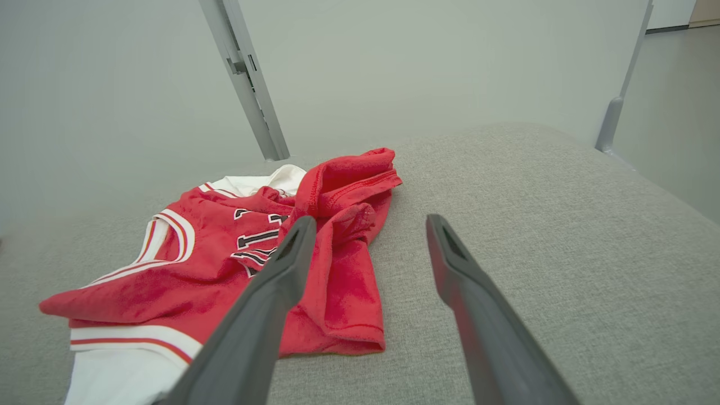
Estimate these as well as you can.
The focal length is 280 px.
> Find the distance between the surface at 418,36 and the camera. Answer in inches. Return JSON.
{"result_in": 25.3}
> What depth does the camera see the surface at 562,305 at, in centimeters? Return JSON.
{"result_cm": 19.4}
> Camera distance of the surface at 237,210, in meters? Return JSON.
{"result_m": 0.286}
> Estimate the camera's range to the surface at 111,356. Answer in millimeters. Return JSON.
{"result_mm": 204}
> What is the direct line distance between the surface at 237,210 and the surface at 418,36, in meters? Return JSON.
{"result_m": 0.593}
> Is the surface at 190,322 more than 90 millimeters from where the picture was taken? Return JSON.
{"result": true}
